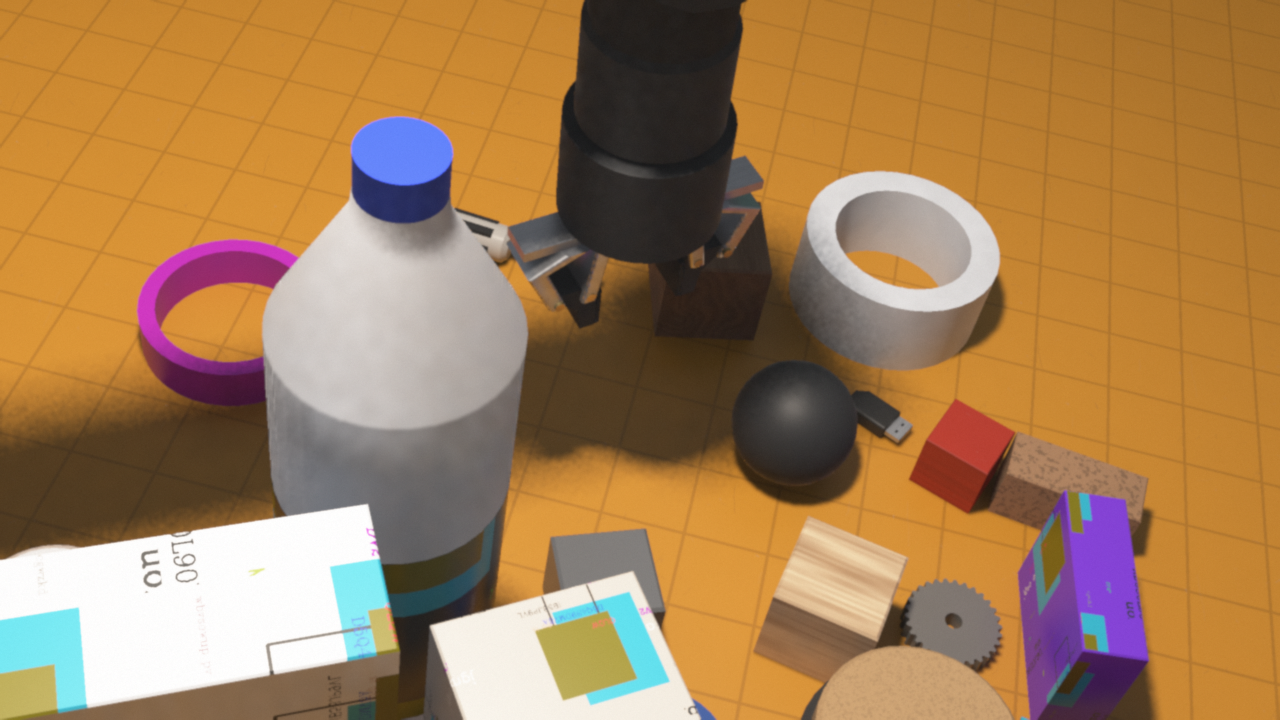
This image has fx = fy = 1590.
What depth does the camera see the bottle located at (400,385) at? Roughly is fine.
Answer:
About 20in.
Any idea how far the bottle located at (400,385) is from the box located at (1052,472)? Roughly is fine.
Answer:
About 16in.
camera to the spot at pixel (922,705) distance pls
Roughly is fine.
Answer:
About 24in.
